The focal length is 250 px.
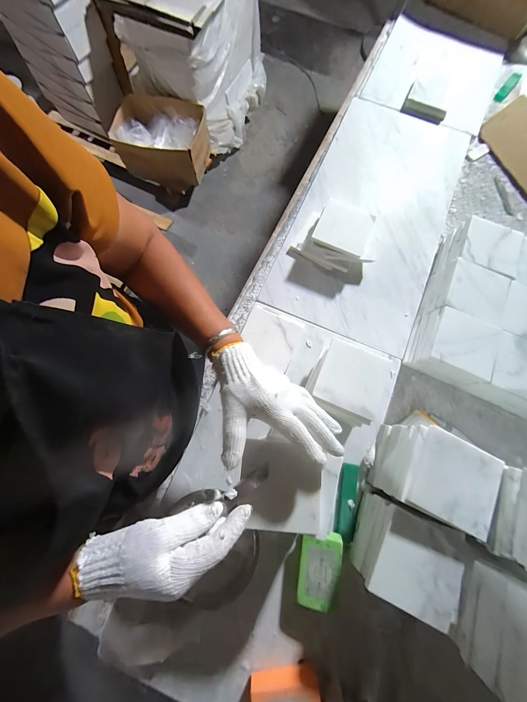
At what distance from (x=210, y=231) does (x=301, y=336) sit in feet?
4.233

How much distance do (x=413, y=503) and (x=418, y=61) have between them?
38.32 inches

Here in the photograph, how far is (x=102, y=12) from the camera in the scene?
110.5 cm

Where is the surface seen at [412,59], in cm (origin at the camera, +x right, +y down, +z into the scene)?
(36.6, -71.8, 62.3)

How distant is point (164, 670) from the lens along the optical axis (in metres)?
0.365

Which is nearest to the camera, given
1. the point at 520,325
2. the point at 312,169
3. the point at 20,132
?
the point at 20,132

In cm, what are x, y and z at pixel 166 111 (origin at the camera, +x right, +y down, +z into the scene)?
(-50.5, -125.3, 132.1)

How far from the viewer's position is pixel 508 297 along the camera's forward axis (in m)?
0.439

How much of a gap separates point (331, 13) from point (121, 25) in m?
1.105

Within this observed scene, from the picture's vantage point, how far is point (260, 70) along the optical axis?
1.429m

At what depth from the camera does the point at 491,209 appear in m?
0.575

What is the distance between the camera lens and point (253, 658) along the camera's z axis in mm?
374

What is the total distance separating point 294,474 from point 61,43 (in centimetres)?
182.0

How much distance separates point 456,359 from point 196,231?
1.475 meters

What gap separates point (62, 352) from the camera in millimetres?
169

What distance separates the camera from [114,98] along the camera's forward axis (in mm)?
1394

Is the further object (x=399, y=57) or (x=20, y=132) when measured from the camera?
(x=399, y=57)

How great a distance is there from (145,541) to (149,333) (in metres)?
0.195

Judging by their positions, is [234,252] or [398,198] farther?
[234,252]

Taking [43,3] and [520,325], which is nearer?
[520,325]

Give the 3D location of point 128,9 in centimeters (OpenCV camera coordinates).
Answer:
(-51.5, -130.5, 96.5)

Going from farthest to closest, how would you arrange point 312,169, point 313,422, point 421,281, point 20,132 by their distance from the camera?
1. point 312,169
2. point 421,281
3. point 313,422
4. point 20,132

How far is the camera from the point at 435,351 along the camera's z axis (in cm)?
41.5
